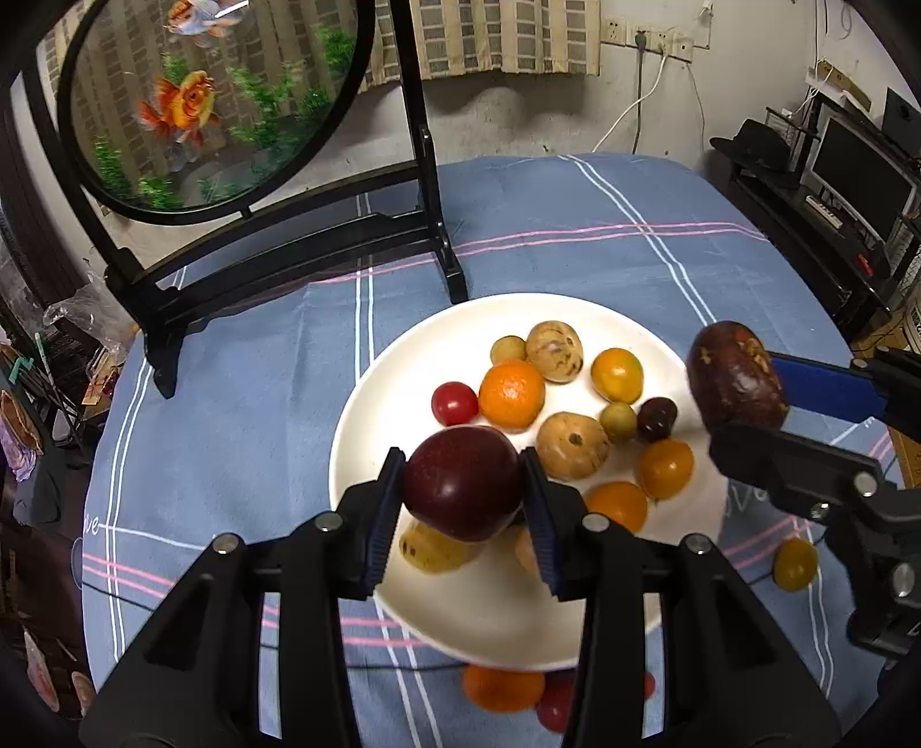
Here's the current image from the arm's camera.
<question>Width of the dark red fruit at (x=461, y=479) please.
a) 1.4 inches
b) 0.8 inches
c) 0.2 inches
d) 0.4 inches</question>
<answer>a</answer>
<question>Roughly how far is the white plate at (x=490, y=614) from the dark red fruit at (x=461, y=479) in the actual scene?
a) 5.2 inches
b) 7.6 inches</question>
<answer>a</answer>
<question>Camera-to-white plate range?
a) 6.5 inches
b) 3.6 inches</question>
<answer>a</answer>
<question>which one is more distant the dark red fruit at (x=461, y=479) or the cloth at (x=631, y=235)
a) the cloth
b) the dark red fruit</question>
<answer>a</answer>
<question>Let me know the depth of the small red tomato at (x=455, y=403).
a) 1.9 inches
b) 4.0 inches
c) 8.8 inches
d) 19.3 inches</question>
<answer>c</answer>
